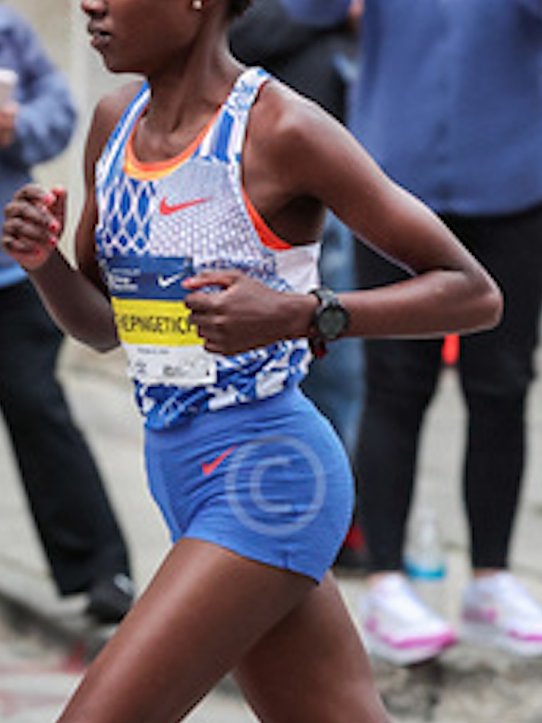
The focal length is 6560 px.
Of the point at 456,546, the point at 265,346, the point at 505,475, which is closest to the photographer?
the point at 265,346

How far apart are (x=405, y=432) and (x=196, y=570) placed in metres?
7.89

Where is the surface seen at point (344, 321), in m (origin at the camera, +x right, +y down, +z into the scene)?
(0.11, -0.06, 9.62)

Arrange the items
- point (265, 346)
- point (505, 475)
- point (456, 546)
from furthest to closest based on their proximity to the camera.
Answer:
point (456, 546) > point (505, 475) > point (265, 346)

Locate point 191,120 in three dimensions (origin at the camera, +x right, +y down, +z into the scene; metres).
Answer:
(-0.12, -0.37, 9.95)

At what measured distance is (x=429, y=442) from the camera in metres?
24.6

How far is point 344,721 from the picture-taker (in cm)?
1002

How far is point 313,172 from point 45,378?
8.27 m

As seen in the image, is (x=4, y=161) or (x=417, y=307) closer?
(x=417, y=307)

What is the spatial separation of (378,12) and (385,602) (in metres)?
1.56

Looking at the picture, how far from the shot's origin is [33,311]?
17944mm

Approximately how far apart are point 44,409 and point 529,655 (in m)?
1.53

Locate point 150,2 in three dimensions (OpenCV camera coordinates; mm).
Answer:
(-181, -537, 9824)

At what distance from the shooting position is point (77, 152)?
27662mm

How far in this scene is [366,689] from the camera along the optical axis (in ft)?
33.2

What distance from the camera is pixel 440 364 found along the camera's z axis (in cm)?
1750

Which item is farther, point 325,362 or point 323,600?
point 325,362

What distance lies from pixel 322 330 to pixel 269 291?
0.12m

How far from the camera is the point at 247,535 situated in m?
9.71

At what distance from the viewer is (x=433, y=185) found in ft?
56.2

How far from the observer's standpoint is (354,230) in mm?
9990

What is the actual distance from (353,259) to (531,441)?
6.13 meters

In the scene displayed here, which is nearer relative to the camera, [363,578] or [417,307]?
[417,307]
